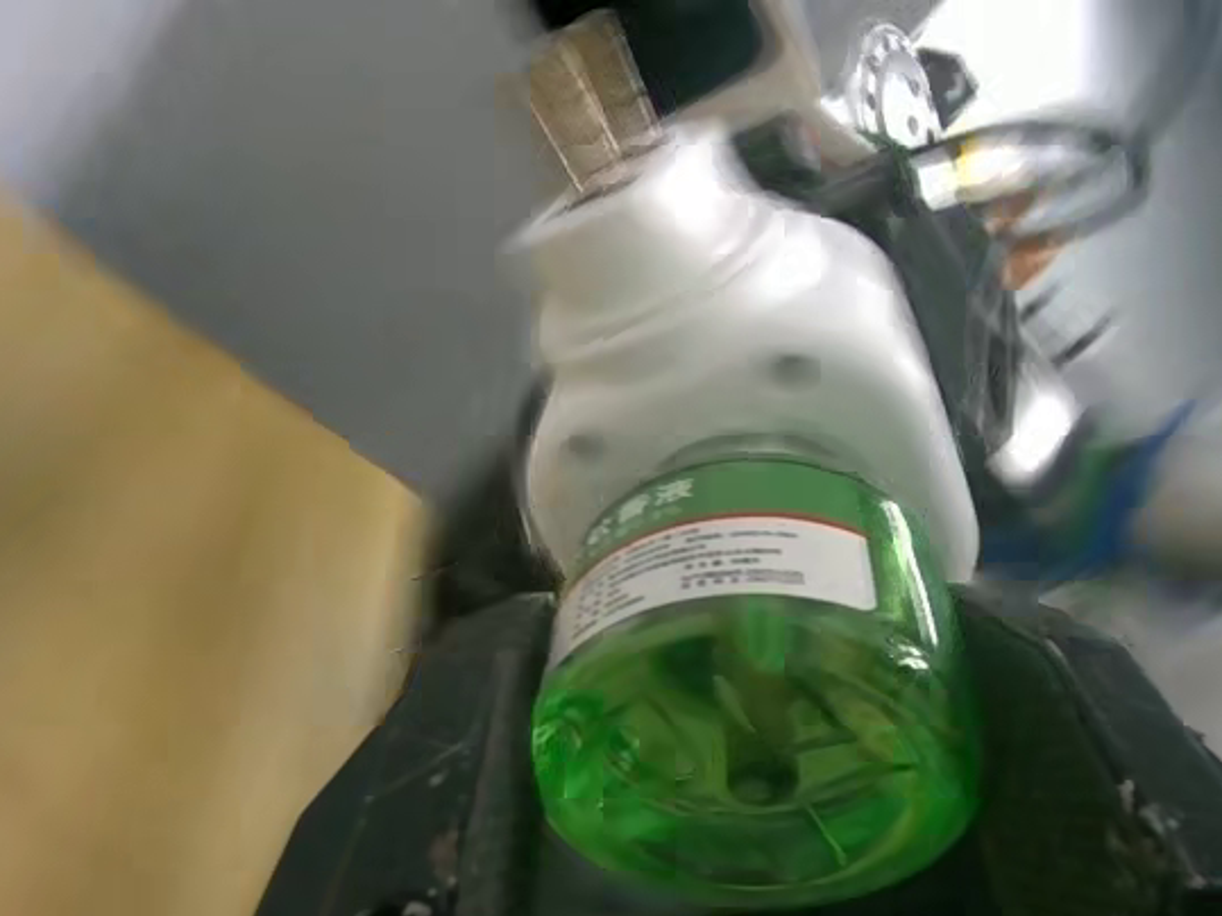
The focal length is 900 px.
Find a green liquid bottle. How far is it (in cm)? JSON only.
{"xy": [758, 731], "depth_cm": 7.8}
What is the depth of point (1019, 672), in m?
0.07
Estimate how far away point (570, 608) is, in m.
0.09
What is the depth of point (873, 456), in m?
0.10
